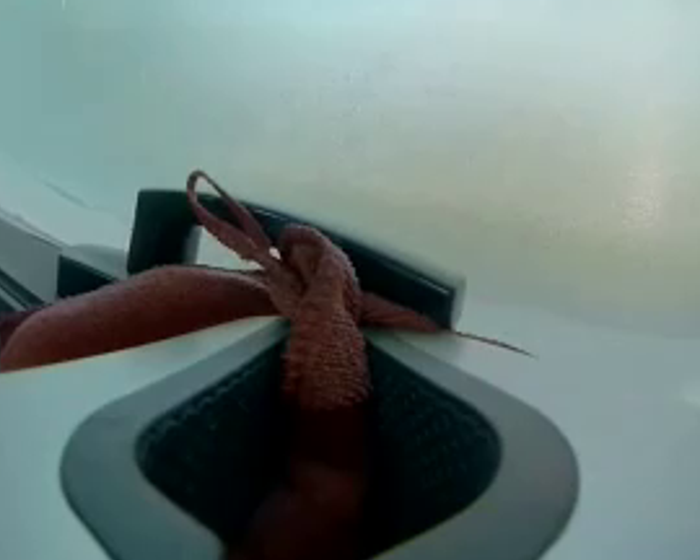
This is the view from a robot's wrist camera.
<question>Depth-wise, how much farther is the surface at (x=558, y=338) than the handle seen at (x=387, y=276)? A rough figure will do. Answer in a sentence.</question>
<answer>Relative to the handle seen at (x=387, y=276), the surface at (x=558, y=338) is further back by 39 millimeters.</answer>
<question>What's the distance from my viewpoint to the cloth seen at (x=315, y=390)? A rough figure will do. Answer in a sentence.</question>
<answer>Seen from the camera, the cloth seen at (x=315, y=390) lies at a depth of 103 millimeters.</answer>
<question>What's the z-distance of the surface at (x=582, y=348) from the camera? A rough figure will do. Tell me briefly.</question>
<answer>The scene depth at the surface at (x=582, y=348) is 138 millimeters.</answer>
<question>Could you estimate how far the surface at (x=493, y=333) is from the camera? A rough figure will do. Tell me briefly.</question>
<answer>The depth of the surface at (x=493, y=333) is 146 millimeters.</answer>
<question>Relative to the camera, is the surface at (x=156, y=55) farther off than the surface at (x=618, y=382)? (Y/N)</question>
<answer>Y</answer>
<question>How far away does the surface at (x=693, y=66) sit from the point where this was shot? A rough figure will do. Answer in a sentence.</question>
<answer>Measured from the camera, the surface at (x=693, y=66) is 97 millimeters away.</answer>
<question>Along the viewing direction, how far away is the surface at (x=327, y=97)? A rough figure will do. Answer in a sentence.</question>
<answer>The estimated depth of the surface at (x=327, y=97) from the camera is 139 millimeters.</answer>
